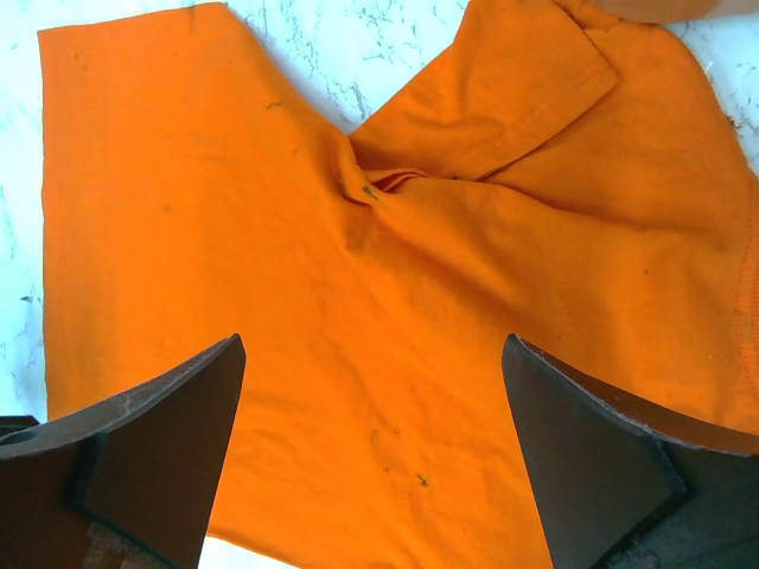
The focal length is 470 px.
Prompt: What advance is still needed to bring the fingertips level with the orange cloth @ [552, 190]? Reply in plain English.
Response: 0.129m forward.

Prompt: Looking at the image, does the orange cloth sit to the right of the end effector? Reply YES or NO.
Response: YES

